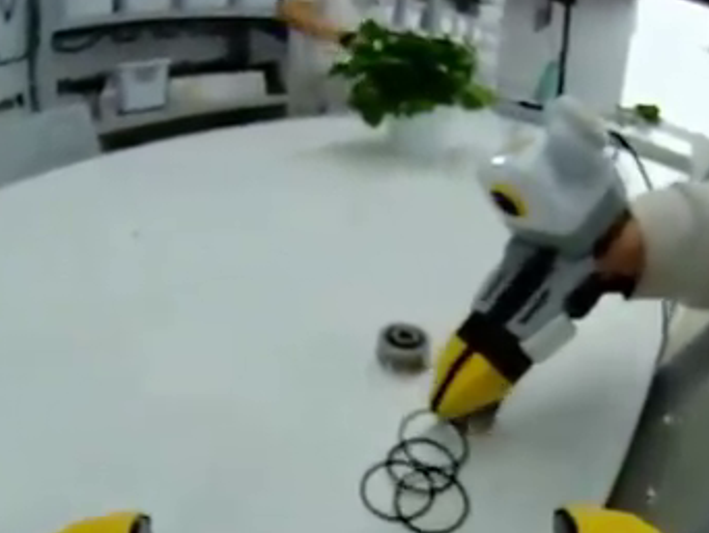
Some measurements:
Operator: Who's closer to the camera, the spot at (94, 343) or the spot at (521, 54)? Reply in plain English.
Robot: The spot at (94, 343), it seems.
Operator: Work out how far the spot at (46, 104) is from the camera's viewpoint. Report lengths in feet. Reply in plain English.
Robot: Looks like 5.7ft.
Operator: Depth order question: does the spot at (129, 23) come after the spot at (556, 204) going away from the camera?
Robot: Yes.
Operator: What's the spatial distance between the spot at (556, 204) and the spot at (695, 214), in feet? Reply in plain English.
Robot: Best guess: 0.4ft.
Operator: depth check: the spot at (117, 96) vs the spot at (695, 214), which is farther
Reply in plain English.
Robot: The spot at (117, 96) sits farther back.
Operator: Estimate the distance that separates the spot at (46, 104) and the spot at (129, 23). Report lengths in feet. Reply in plain English.
Robot: Roughly 2.1ft.
Operator: What's the distance between the spot at (521, 54) and the spot at (117, 96), in feet? Reply in plain English.
Robot: It's about 15.0ft.
